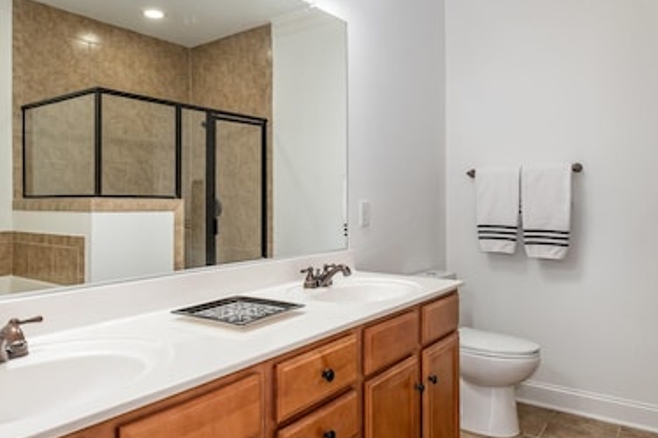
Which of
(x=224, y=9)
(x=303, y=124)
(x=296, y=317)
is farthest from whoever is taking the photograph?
(x=303, y=124)

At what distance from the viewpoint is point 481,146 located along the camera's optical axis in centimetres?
301

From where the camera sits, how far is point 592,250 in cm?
270

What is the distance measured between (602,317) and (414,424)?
1.53m

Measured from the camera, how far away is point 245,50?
71.6 inches

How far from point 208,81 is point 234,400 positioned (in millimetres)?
1078

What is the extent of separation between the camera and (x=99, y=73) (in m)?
1.41

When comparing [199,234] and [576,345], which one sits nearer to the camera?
[199,234]

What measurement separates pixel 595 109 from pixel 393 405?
1.98 meters

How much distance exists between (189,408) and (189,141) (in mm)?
951

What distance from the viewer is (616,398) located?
2662 mm

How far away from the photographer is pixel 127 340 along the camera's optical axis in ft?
3.92

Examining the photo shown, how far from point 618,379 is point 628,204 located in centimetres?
90

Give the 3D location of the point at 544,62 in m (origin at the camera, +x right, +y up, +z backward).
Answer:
(1.20, 0.87, -2.77)

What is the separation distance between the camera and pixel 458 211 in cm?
312

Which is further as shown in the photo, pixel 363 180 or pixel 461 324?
pixel 461 324

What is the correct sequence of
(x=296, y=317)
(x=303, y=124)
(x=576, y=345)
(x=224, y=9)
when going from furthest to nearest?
(x=576, y=345)
(x=303, y=124)
(x=224, y=9)
(x=296, y=317)

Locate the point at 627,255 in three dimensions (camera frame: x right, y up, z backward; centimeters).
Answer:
(153, -19, -260)

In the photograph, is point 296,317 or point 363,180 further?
point 363,180

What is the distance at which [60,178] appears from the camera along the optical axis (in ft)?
4.35

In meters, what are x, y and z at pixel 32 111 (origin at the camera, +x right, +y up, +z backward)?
(-0.73, 0.27, -1.26)

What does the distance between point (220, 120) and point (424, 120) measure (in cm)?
148

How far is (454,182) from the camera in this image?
3125 mm
